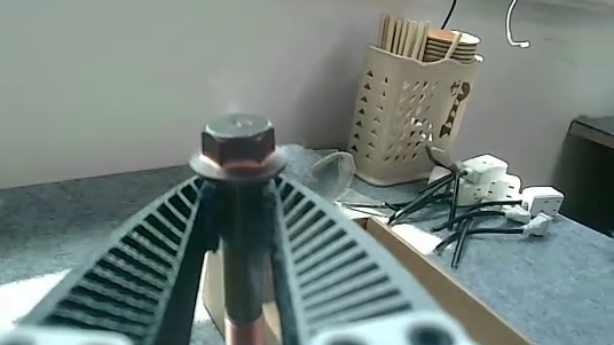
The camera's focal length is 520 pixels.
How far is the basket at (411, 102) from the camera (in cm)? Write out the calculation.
Physical span ≈ 15.2 cm
Edges: (393, 184), (422, 63)
Span in the image = √((422 - 393)² + (184 - 63)²) = 124 px
Depth = focal length · physical span / span in the image = 520 · 15.2 / 124 = 63.7 cm
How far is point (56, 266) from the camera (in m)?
0.385
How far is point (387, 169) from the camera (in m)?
0.620
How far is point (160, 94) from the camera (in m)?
0.533
